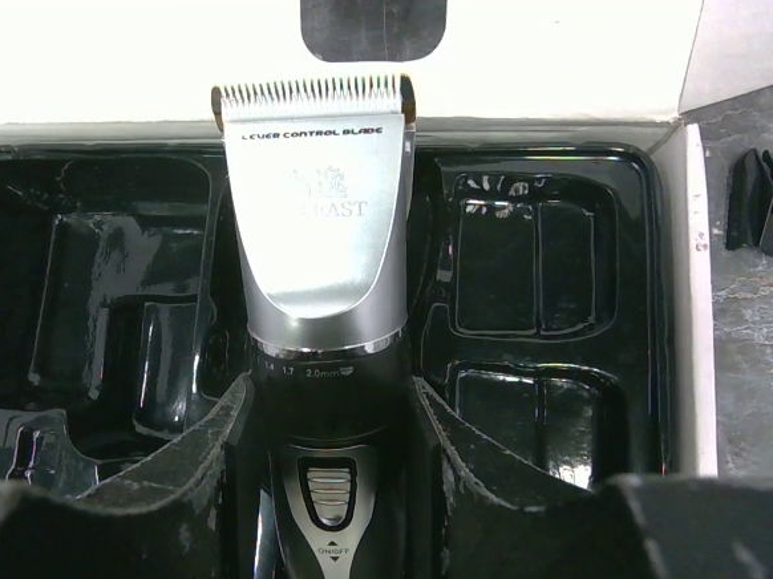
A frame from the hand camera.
Suppose a fan blew on the box at pixel [570, 71] from the side that faces the centre of the picture. Which way would it get pushed, right or left?

right

If the camera turned toward the box at pixel [570, 71] and badly overshot, from which edge of the view would the box at pixel [570, 71] leave, left or right?

left

